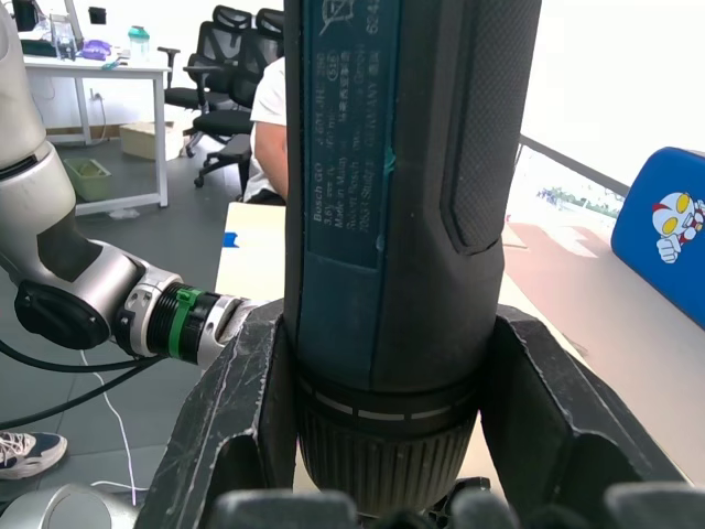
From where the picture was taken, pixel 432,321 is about 6.4 cm away.
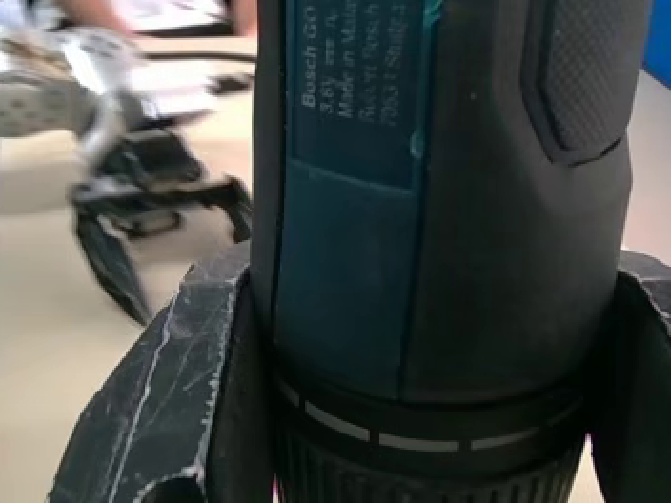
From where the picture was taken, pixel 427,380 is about 6.8 cm away.
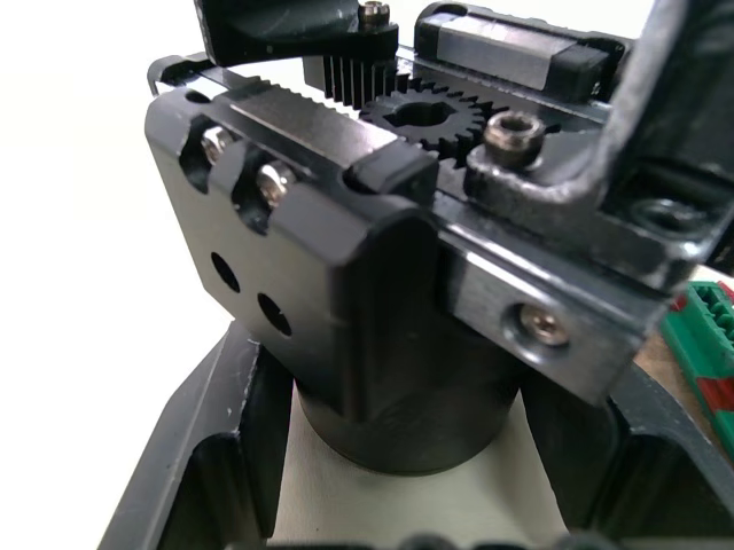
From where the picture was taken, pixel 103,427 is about 9.0 cm away.
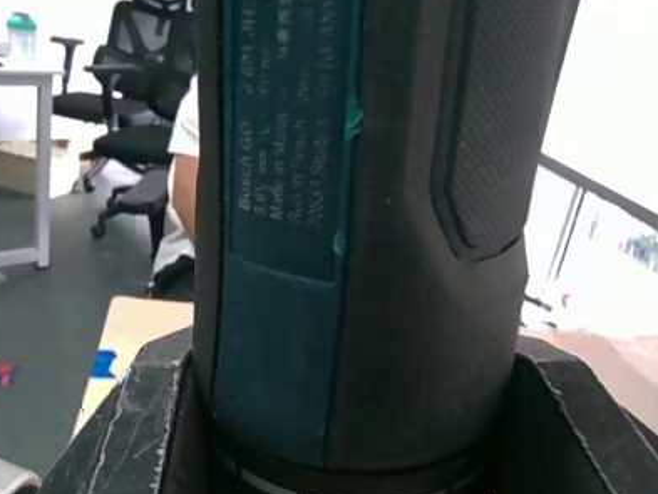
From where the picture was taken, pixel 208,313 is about 7.1 cm away.
